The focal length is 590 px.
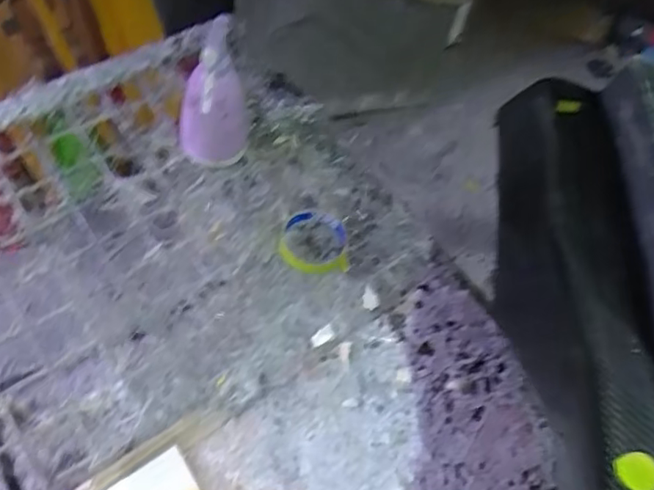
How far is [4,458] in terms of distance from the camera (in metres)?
0.58

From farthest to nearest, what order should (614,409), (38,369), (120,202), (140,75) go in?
(140,75) → (120,202) → (38,369) → (614,409)

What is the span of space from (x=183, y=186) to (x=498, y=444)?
48.7cm

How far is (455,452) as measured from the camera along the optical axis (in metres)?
0.62

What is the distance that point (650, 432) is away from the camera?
0.35 m

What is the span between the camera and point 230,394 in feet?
2.05

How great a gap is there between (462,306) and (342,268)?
0.490 ft

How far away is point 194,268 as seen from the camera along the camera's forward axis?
2.320 feet

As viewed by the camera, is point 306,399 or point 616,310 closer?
point 616,310

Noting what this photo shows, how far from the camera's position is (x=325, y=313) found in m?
0.69

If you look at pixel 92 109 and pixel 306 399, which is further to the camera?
pixel 92 109

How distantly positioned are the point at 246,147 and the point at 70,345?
13.04 inches

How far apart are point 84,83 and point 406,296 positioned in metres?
0.52

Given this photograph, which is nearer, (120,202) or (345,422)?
(345,422)

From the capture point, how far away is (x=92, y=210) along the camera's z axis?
2.350ft

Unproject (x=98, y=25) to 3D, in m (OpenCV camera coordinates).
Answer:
(-0.566, -0.545, 1.446)

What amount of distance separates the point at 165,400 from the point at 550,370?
1.287 feet

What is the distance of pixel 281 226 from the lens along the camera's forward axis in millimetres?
735

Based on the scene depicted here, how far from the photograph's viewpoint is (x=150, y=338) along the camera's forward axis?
65.1 cm

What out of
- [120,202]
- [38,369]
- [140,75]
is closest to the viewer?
[38,369]

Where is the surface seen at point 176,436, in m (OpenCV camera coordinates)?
(-0.152, 0.193, 0.588)

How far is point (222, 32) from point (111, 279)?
0.33 m

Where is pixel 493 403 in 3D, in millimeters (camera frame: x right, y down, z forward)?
(183, 174, 651)
